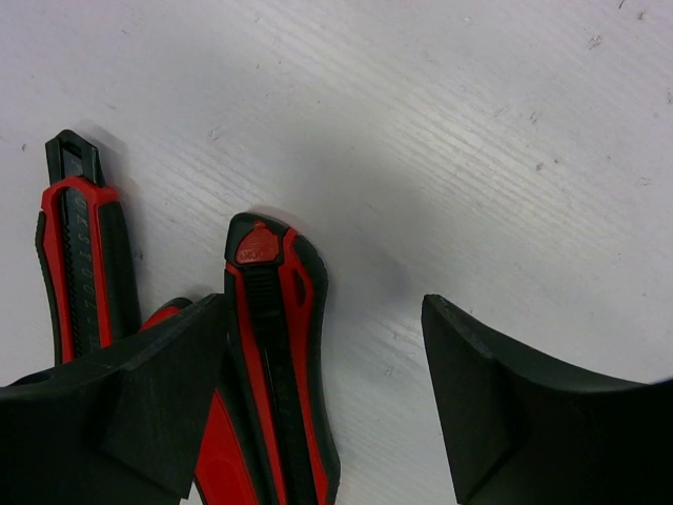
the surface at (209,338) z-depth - 5.2 inches
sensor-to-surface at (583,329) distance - 6.7 inches
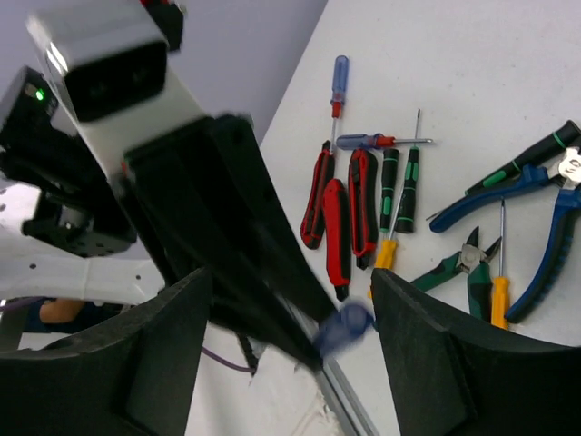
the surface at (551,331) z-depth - 10.3 inches
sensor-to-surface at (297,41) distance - 27.2 inches
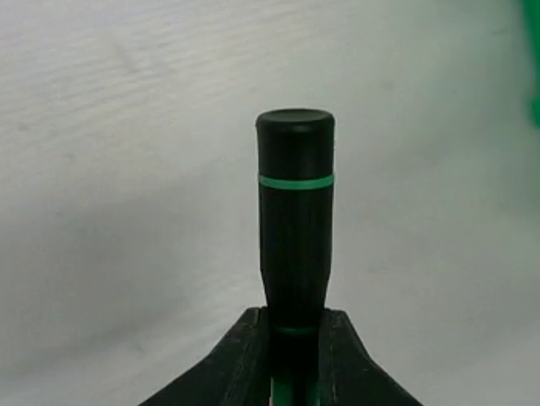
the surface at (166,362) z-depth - 8.8 inches
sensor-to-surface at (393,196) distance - 9.9 inches
